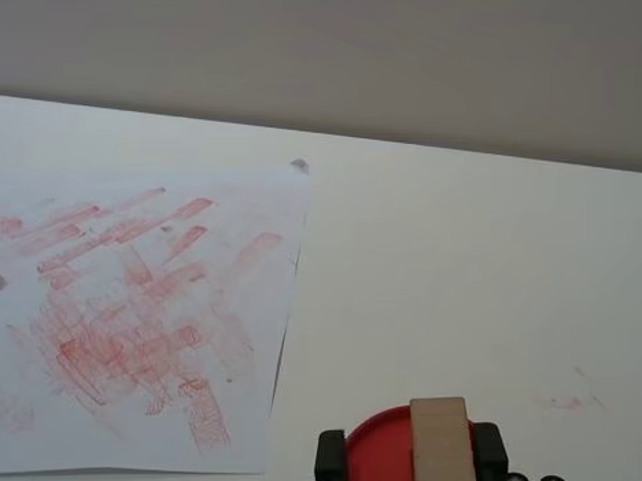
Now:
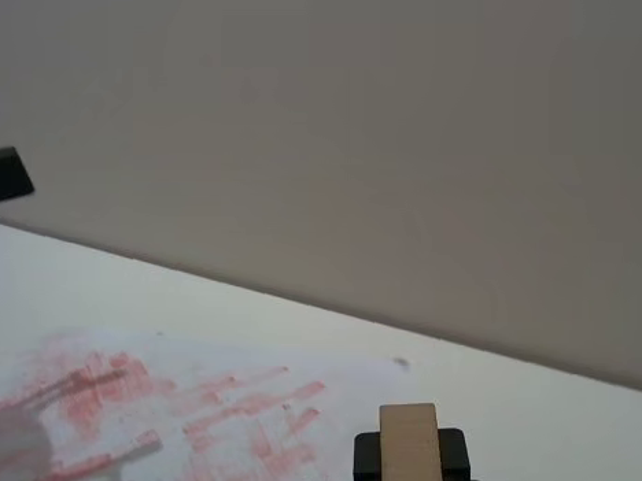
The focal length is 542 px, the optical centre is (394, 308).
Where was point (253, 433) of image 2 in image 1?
[126, 261]
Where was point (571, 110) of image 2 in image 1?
out of view
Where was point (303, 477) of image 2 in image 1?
[194, 296]
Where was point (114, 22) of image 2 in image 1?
out of view
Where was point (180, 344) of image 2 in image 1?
[24, 178]
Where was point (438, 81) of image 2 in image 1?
out of view
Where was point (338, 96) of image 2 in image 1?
out of view
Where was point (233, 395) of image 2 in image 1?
[98, 224]
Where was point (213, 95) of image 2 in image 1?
out of view
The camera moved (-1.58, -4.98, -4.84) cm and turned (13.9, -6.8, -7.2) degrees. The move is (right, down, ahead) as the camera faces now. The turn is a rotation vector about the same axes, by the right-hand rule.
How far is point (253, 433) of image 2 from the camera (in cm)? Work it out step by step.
Same point in image 1: (126, 261)
Lens distortion: small
With the camera's turn undone = (126, 261) rotated by (-13.9, 6.8, 7.2) degrees = (201, 364)
Parallax in y = 364 - 433 = -69 px
Pixels from centre = 364 - 308 = 56 px
Depth = (focal length · move down - pixels from centre · move ahead) / parallax = (542 · (-4.98) - 56 · (-4.84)) / (-69) = (-2699.16 - (-271.04)) / (-69) = -2428.12 / (-69) = 35.2 cm
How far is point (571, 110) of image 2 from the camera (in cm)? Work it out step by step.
Same point in image 1: out of view, so can't triangulate
Depth by eye ≈ 31.3 cm
